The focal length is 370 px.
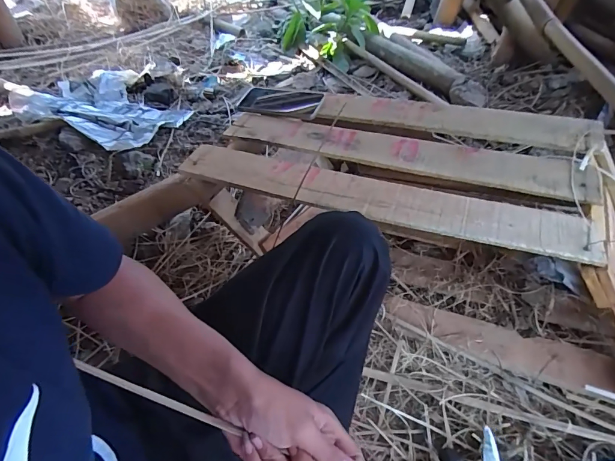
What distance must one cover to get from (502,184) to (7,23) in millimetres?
1843

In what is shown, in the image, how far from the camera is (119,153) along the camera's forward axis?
104.4 centimetres

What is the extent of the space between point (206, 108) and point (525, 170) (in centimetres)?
103.4

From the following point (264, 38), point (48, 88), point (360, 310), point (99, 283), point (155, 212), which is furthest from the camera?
point (264, 38)

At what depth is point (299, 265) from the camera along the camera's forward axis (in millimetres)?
374

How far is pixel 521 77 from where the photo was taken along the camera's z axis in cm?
123.6

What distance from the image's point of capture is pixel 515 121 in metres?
0.609

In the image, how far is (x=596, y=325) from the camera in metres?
0.669

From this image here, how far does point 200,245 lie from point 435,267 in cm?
52.7

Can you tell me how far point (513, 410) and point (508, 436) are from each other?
1.65 inches

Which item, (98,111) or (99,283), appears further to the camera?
(98,111)

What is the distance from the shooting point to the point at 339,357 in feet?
1.301

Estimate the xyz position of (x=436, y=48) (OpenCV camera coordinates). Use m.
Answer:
(0.503, -0.711, 1.441)

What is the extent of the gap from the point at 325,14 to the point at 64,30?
1.025 metres

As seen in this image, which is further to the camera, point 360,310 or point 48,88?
point 48,88

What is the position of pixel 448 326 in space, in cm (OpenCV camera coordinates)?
(26.8, 18.3, 70.3)

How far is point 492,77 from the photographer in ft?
4.118

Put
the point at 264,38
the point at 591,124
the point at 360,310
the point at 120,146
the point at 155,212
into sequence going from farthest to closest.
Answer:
1. the point at 264,38
2. the point at 120,146
3. the point at 155,212
4. the point at 591,124
5. the point at 360,310

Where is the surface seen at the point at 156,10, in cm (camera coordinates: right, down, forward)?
(-62.2, -90.6, 153.8)

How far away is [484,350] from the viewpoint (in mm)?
662

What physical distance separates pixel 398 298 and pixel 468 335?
0.142m

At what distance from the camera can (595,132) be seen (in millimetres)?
568

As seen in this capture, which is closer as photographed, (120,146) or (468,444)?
(468,444)
